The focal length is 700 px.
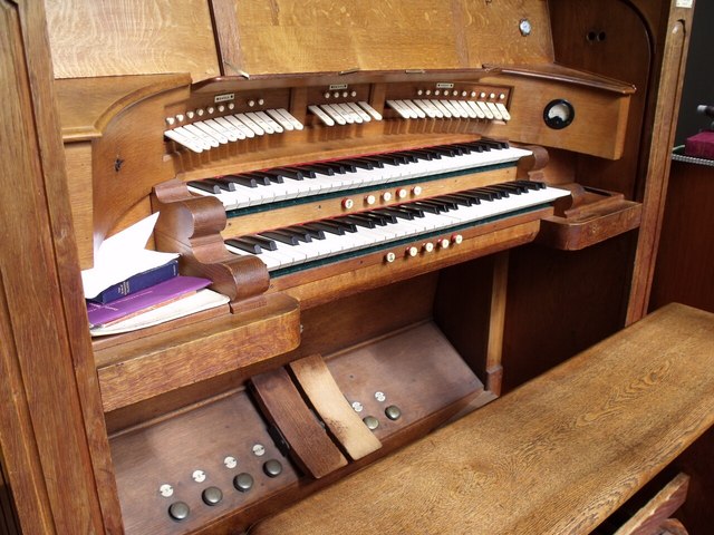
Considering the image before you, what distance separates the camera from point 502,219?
2170mm

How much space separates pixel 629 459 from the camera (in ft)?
4.83

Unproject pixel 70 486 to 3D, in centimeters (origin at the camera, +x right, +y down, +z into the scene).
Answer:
(-51, 39, 124)

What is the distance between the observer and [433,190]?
215 centimetres

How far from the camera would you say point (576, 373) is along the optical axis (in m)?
1.83

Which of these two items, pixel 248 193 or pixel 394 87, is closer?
pixel 248 193

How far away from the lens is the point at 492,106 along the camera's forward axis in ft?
8.09

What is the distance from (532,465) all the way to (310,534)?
49cm

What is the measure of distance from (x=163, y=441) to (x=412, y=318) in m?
1.15

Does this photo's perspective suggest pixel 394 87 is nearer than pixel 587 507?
No

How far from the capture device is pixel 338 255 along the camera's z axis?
1753 millimetres

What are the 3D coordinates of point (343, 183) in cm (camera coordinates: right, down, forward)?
(-4, -22, 184)

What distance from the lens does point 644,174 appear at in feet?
8.28

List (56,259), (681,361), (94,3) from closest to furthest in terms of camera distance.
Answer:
(56,259) < (94,3) < (681,361)

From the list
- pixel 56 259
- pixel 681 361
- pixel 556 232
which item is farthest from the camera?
pixel 556 232

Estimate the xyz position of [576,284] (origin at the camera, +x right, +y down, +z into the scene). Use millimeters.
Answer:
(863, 68, 2752)

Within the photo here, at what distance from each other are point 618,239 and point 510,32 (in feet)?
2.83

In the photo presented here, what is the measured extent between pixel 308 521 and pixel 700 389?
1068 millimetres

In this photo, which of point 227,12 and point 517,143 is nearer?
point 227,12

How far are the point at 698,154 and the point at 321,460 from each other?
6.18ft

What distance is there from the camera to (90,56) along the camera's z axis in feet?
5.14

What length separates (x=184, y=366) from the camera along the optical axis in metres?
1.34

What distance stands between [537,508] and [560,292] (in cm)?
158
